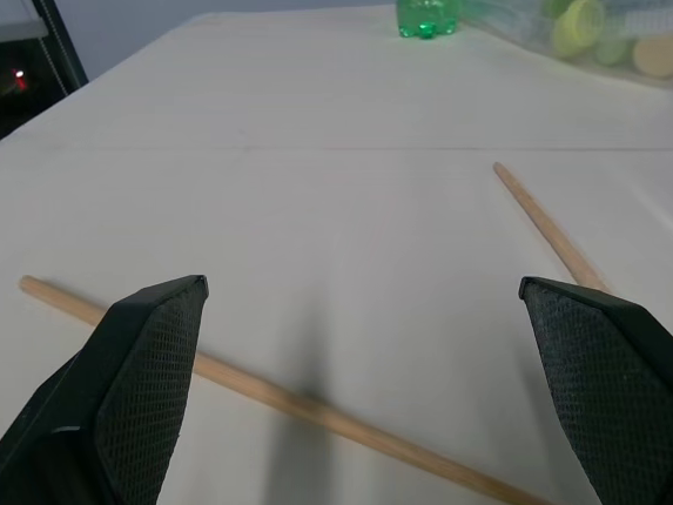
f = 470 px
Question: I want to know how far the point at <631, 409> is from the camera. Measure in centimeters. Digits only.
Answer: 6.8

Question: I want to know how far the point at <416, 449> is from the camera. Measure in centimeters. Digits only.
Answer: 13.7

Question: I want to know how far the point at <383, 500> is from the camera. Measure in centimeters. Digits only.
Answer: 12.7

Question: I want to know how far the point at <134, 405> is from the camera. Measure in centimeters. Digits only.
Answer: 6.5

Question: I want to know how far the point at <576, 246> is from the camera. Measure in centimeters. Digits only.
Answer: 20.2

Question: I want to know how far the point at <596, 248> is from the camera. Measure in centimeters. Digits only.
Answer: 20.0

